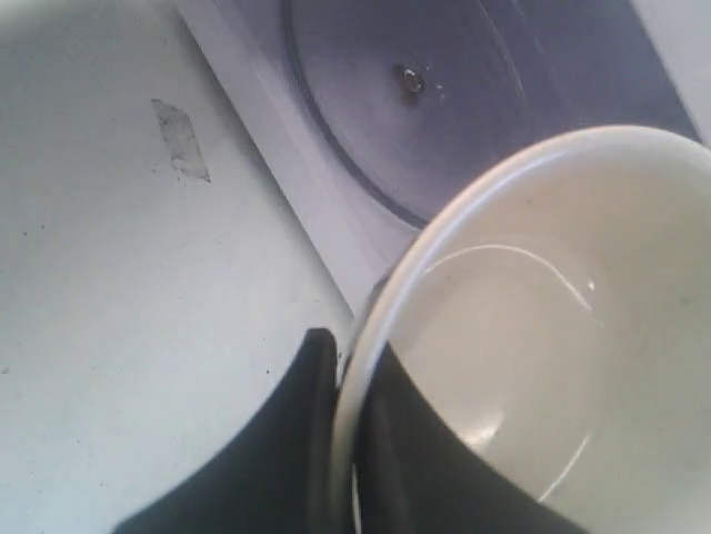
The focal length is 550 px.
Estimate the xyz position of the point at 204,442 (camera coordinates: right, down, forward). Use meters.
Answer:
(-0.072, 0.096, 0.266)

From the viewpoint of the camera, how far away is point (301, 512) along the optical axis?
0.061 m

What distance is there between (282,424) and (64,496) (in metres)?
0.192

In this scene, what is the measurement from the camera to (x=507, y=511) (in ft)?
0.206

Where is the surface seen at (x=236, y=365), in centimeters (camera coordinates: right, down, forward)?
(-6.2, 6.5, 29.0)

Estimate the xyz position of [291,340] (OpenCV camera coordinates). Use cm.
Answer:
(-3.6, 5.7, 31.5)

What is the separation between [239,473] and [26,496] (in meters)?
0.198

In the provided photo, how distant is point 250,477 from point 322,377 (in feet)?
0.091

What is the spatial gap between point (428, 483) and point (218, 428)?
0.226 metres

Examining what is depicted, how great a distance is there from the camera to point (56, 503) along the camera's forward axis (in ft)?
0.726

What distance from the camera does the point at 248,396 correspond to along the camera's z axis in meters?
0.288

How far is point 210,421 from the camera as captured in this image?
0.271 meters

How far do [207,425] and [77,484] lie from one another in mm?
60

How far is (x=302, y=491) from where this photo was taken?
66mm

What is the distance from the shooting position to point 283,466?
0.234ft

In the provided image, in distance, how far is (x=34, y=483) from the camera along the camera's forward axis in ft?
0.719

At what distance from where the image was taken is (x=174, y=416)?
262 mm
